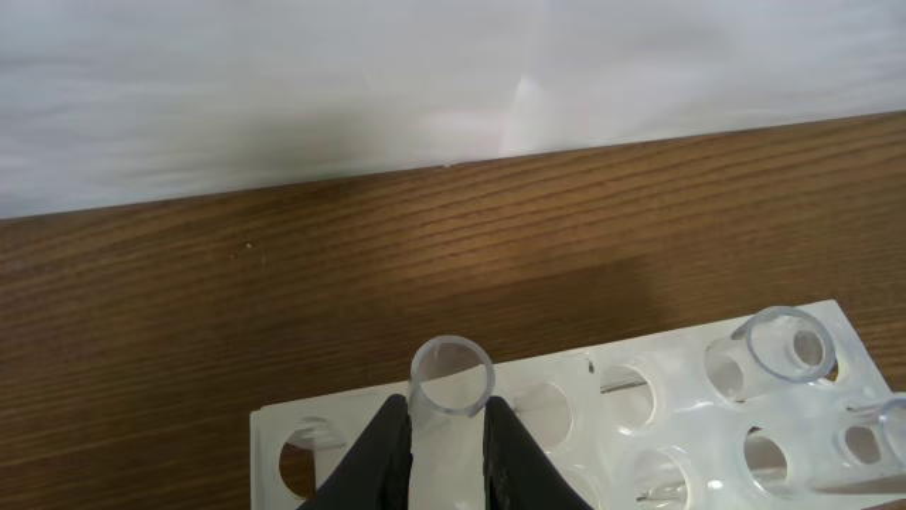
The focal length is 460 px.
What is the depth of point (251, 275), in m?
0.235
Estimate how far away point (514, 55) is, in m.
0.215
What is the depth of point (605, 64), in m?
0.231
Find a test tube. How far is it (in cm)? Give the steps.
Position in the image: (775, 354)
Opposite edges: (707, 368), (828, 333)
Size in the image = sqrt((828 - 707)**2 + (368 - 333)**2) = 126 px
Real size ~ 3.8 cm
Distance = focal length * real size / size in the image = 460 * 3.8 / 126 = 13.9 cm
